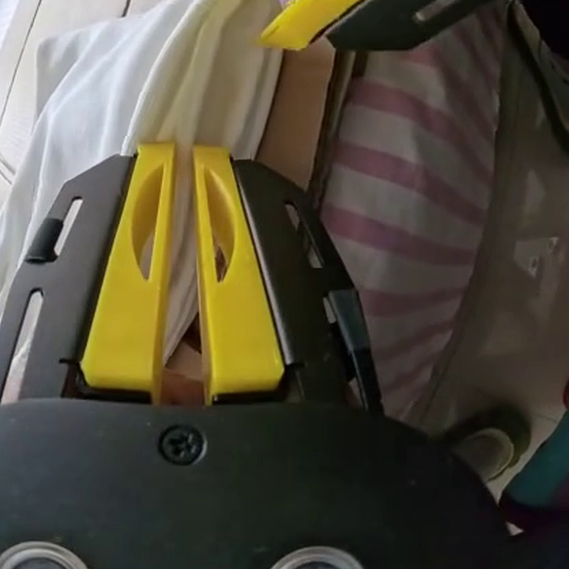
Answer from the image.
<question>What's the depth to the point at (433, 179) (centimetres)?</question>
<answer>30.9</answer>
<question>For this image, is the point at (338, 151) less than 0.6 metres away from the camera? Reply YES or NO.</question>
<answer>YES</answer>
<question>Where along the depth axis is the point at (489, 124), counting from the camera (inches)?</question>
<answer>15.4</answer>
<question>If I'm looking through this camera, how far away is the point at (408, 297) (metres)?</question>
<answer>0.349</answer>
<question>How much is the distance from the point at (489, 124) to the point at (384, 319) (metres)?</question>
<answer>0.253</answer>
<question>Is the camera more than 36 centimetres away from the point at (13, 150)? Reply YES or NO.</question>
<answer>YES</answer>
